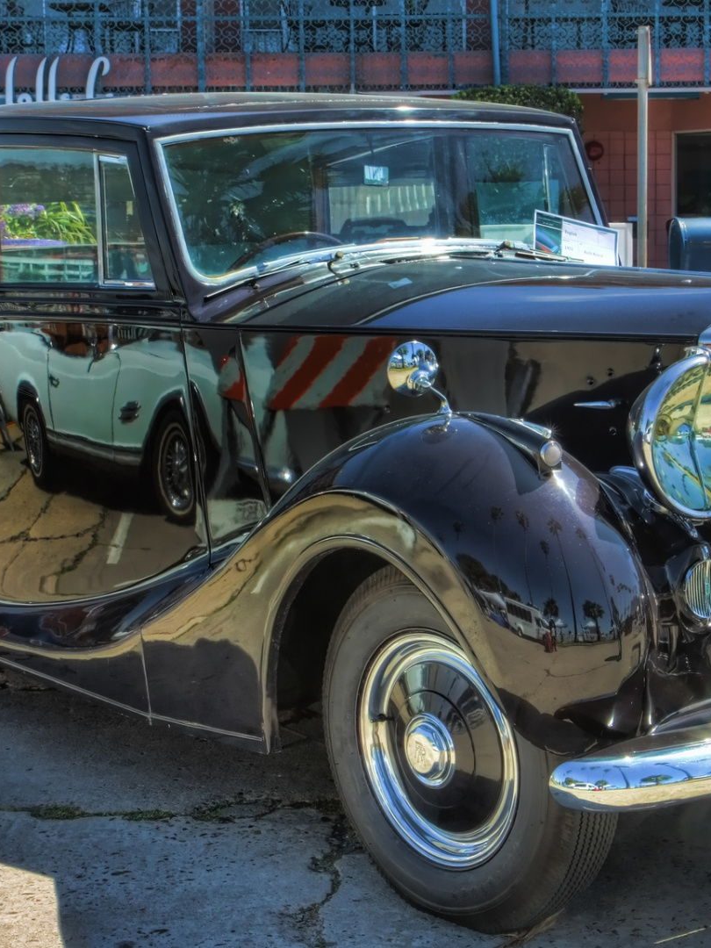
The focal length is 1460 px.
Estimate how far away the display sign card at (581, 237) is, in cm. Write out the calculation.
Opposite edges: (534, 229), (616, 249)
True size ≈ 23.0 cm
Apparent size = √((616 − 534)² + (249 − 229)²) = 84 px
Distance = focal length × true size / apparent size = 1460 × 23.0 / 84 = 399.8 cm
